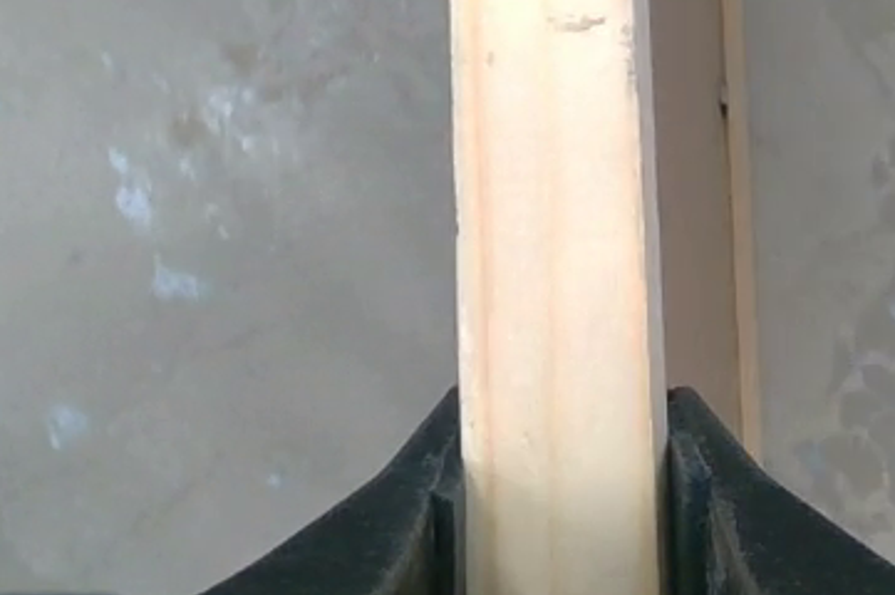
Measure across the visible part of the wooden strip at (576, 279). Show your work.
Actual size: about 2.1 cm
Edge pixels: (456, 283), (654, 277)
Size in the image = sqrt((654 - 456)^2 + (283 - 277)^2) = 198 px
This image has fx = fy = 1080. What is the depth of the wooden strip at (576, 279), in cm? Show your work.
Depth = focal length * actual size / size in the image = 1080 * 2.1 / 198 = 11.5 cm
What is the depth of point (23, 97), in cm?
43.4
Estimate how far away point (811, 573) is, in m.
0.083
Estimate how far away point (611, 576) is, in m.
0.111
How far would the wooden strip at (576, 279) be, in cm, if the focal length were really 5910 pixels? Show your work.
Depth = focal length * actual size / size in the image = 5910 * 2.1 / 198 = 62.7 cm
